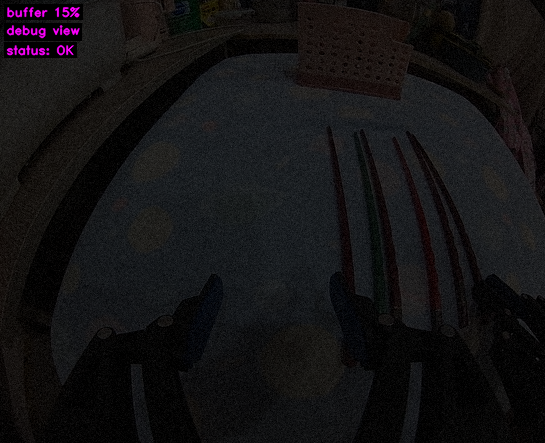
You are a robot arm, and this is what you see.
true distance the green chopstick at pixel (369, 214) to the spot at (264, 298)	11 centimeters
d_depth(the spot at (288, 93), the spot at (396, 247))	14 centimeters
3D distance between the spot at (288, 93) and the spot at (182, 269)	28 centimeters
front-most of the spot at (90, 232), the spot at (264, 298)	the spot at (264, 298)
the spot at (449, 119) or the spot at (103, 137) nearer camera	the spot at (103, 137)
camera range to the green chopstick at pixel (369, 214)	18 centimeters
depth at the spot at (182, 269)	16 centimeters
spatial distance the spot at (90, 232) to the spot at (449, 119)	56 centimeters
